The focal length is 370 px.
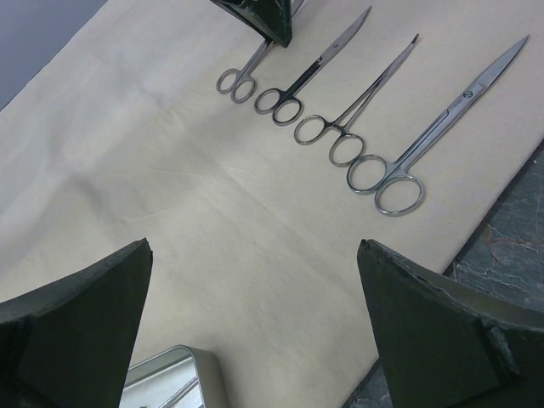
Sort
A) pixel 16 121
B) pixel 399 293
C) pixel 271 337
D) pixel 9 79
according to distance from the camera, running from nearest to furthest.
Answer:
pixel 399 293 < pixel 271 337 < pixel 16 121 < pixel 9 79

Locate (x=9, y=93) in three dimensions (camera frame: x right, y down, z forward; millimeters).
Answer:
(-463, -196, 626)

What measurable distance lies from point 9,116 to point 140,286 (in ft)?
1.742

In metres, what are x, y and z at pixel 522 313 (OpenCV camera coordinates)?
(0.052, 0.023, 0.079)

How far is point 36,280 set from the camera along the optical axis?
335mm

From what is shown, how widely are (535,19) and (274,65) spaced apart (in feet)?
0.656

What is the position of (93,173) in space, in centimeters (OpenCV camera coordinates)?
(-18.6, -3.2, 37.5)

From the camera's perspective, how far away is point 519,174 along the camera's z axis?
22.3 centimetres

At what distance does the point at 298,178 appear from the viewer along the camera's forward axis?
278 millimetres

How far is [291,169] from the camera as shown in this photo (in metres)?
0.284

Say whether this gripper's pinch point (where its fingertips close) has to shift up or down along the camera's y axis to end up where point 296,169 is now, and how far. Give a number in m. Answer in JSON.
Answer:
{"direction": "up", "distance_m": 0.044}

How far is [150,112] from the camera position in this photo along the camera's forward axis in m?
0.386

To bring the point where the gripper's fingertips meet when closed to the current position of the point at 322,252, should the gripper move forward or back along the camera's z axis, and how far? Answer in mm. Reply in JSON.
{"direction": "forward", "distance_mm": 94}

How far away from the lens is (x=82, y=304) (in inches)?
3.49

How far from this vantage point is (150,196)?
32.9cm

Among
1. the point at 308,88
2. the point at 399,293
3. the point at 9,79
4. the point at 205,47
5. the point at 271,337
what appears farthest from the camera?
the point at 9,79

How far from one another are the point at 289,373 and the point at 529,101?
22.6 cm

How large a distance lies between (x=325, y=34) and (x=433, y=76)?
0.114m

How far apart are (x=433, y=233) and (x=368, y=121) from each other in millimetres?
100

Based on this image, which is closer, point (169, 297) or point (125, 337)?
point (125, 337)

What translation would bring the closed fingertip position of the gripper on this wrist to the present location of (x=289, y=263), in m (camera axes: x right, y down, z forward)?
(0.019, 0.023, 0.099)

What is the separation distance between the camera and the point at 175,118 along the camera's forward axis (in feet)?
1.200

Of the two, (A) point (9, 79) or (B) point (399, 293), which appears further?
(A) point (9, 79)

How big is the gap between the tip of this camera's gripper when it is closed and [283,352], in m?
0.104

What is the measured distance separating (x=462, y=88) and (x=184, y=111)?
0.806 ft

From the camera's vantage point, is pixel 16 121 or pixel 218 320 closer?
pixel 218 320

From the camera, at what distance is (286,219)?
265 mm
